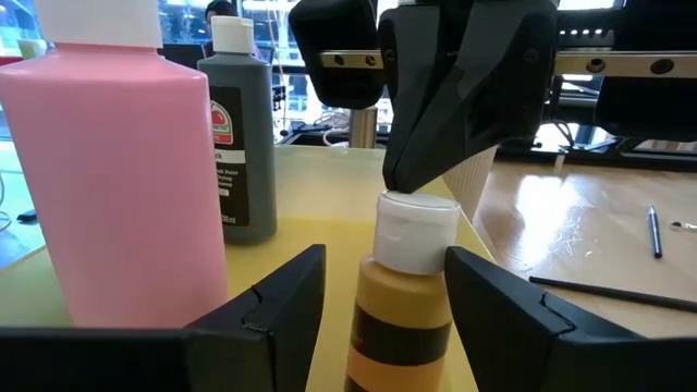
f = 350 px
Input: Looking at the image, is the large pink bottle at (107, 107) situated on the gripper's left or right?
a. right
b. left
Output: b. left
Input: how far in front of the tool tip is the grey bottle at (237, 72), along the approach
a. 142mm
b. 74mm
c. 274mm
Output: a. 142mm
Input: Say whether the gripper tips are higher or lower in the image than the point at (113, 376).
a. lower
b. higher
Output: b. higher
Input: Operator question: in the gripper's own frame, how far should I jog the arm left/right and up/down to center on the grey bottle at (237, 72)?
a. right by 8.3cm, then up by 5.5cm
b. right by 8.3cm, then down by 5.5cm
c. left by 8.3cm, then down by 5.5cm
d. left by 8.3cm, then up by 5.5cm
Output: d. left by 8.3cm, then up by 5.5cm
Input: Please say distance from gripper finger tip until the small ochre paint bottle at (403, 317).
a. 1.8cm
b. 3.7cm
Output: a. 1.8cm
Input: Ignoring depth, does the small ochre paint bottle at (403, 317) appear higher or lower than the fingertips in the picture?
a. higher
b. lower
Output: b. lower
